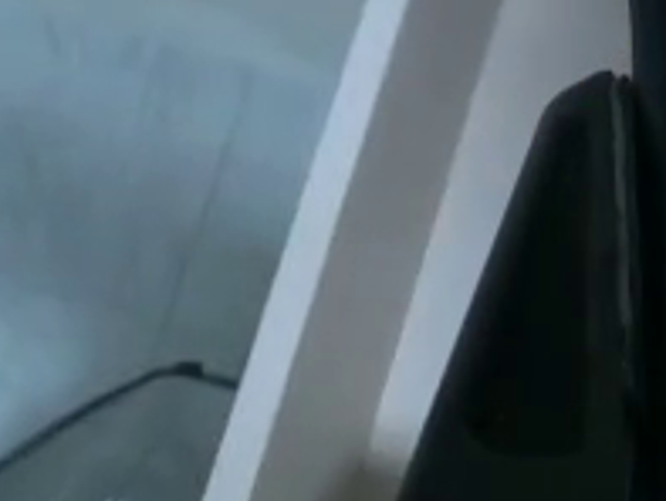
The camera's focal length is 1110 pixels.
Measure how much further back the point at <204, 245> is relative to the point at <454, 204>. In centimeters, please. Format: JSON Answer: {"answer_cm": 50.0}
From the camera, how far is the point at <400, 275>? In centimeters, please. Format: JSON Answer: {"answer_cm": 55.6}
Depth of the point at <126, 110> from the viewer? In centimeters, please. Format: JSON Answer: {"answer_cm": 113.1}
Could you work out the distance between the point at <370, 346> and the point at <400, 275>? In centimeters, please. Format: JSON Answer: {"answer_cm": 3.9}
Who's farther from the camera here, the point at <174, 187> or the point at <370, 346>? Format: JSON Answer: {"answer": "point at <174, 187>"}
What is the depth value of the point at <518, 35>? In centimeters, please. Format: JSON Answer: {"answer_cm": 58.6}
